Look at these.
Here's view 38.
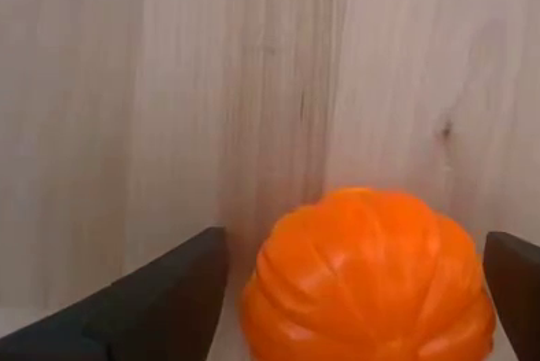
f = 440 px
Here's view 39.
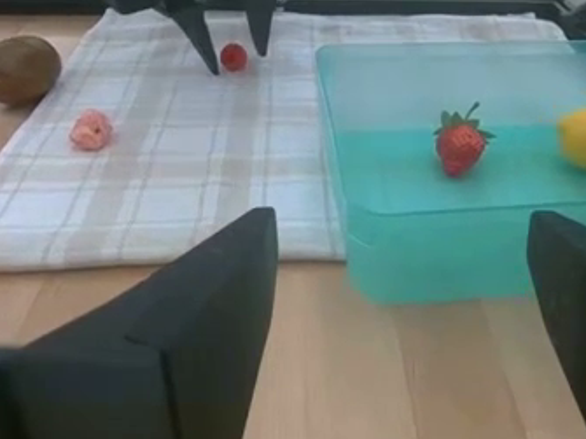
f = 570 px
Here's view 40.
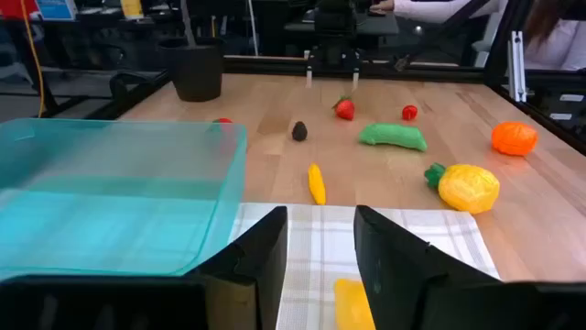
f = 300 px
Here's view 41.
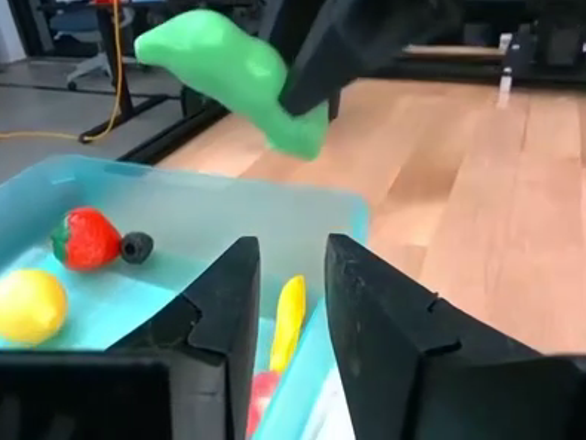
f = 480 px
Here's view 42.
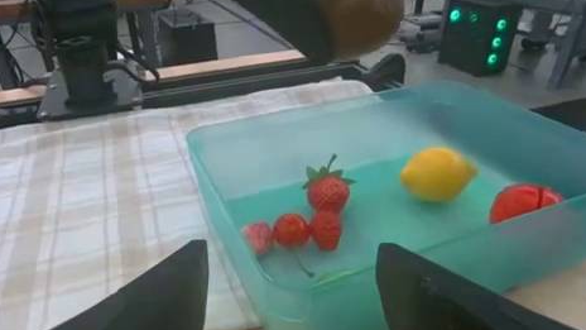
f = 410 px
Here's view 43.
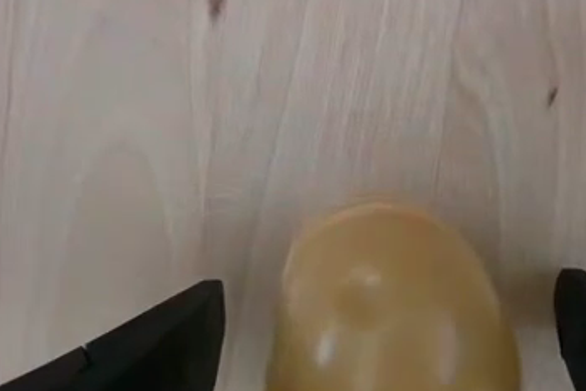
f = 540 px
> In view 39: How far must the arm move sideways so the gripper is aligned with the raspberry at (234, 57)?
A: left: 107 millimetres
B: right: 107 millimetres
A
